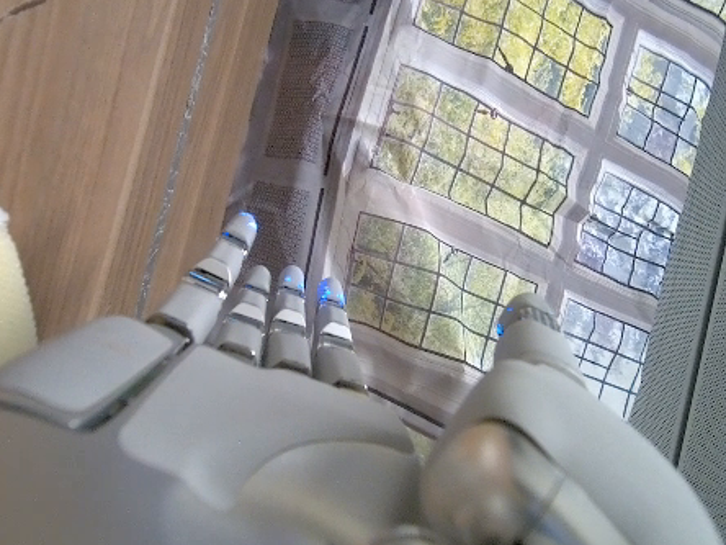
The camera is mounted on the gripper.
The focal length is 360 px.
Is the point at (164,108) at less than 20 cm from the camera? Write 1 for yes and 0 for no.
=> 0
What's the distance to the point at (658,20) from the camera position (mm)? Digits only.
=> 735
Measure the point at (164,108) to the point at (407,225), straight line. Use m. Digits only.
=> 0.370
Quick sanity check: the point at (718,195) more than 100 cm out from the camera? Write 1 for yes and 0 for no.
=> 1
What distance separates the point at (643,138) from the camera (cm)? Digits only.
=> 72.5
